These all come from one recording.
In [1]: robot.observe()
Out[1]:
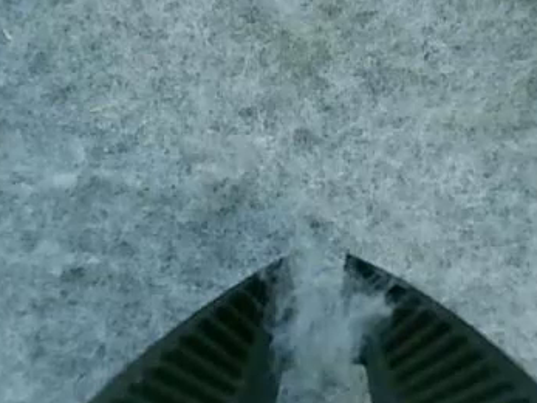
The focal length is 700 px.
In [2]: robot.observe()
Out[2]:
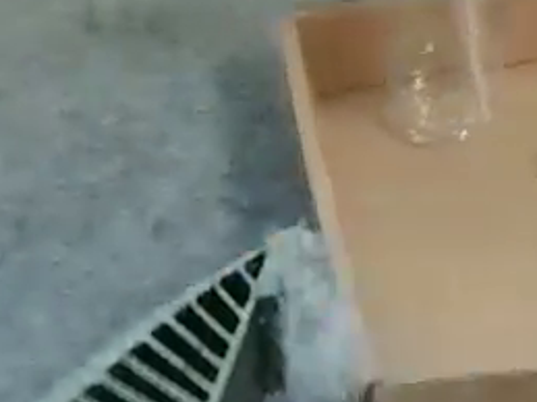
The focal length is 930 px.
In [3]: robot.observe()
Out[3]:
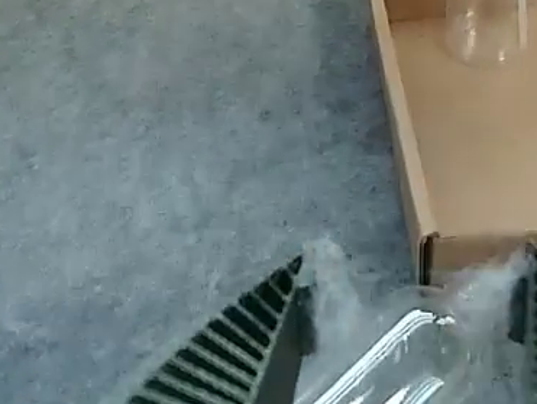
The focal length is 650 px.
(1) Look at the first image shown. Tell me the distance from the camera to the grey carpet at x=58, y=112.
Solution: Approximately 14.8 centimetres.
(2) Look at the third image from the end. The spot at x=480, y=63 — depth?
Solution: Approximately 12.6 centimetres.
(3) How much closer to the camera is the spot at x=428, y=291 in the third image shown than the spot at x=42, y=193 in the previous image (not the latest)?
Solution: 11.0 centimetres.
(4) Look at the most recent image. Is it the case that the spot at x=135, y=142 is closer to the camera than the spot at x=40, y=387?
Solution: No.
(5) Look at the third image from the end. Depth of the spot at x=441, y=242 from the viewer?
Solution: Approximately 12.8 centimetres.
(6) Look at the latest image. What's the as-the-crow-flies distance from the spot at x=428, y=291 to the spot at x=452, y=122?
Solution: Approximately 8.3 centimetres.
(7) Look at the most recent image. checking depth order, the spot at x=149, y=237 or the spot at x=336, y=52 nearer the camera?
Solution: The spot at x=149, y=237.
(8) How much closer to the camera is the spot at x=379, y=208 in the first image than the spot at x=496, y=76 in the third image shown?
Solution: 15.4 centimetres.
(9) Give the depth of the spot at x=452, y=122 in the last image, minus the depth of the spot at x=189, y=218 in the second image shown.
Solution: -5.2 centimetres.
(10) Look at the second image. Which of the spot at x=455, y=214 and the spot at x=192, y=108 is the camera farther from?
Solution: The spot at x=192, y=108.
